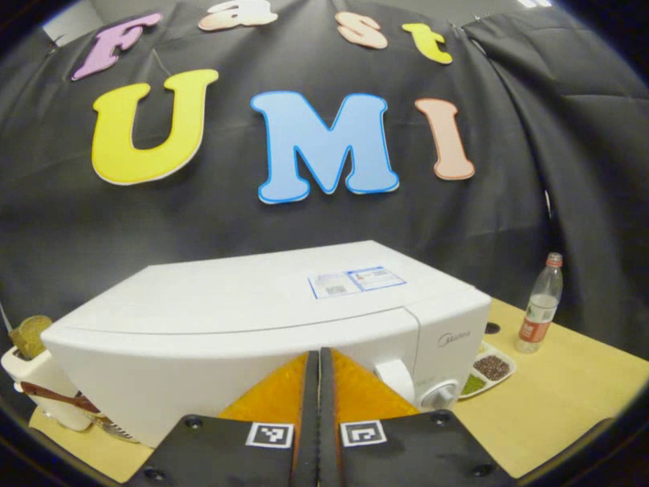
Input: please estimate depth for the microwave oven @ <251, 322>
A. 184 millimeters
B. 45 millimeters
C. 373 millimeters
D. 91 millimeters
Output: A.
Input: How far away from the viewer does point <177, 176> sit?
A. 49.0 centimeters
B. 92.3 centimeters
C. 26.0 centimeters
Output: A.
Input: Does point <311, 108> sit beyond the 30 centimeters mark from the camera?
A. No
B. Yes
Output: B.
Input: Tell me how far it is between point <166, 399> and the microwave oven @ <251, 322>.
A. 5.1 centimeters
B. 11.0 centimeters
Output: B.
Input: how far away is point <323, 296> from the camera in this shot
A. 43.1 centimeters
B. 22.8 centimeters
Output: B.
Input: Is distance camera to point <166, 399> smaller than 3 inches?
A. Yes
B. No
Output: B.
